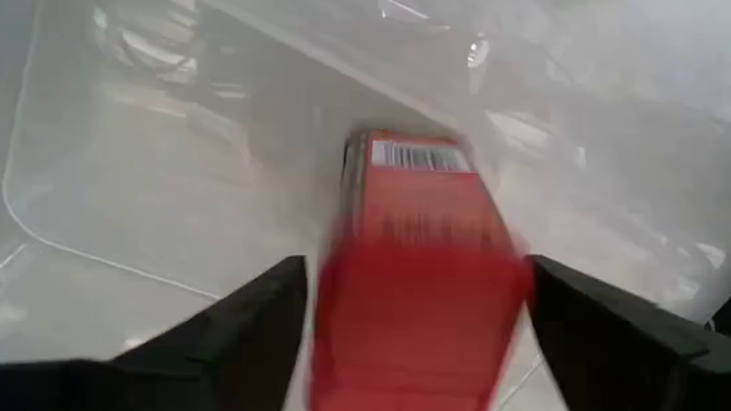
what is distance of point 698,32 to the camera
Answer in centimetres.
It's roughly 15.8 centimetres from the lens.

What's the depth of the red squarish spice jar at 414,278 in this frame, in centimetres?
Looks like 9.3 centimetres.

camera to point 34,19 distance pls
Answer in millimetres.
Somewhere near 144 millimetres.

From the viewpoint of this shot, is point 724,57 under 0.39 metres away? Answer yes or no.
yes

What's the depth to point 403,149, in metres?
0.149 metres from the camera.

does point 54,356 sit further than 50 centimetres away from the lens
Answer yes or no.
no

